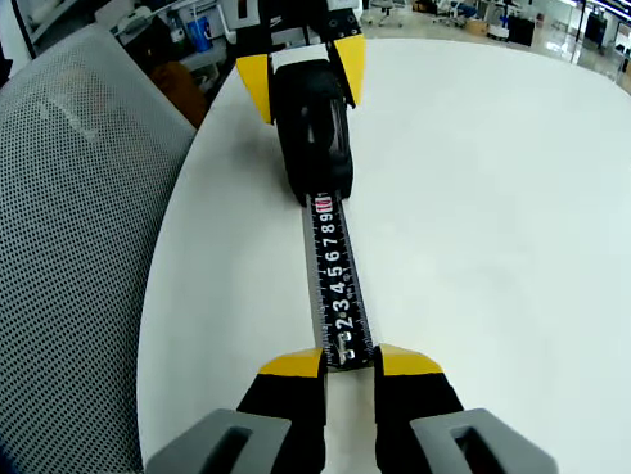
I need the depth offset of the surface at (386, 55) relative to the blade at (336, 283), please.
About 230 mm further away.
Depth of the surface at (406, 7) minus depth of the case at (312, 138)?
by 3086 mm
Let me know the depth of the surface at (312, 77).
147 mm.
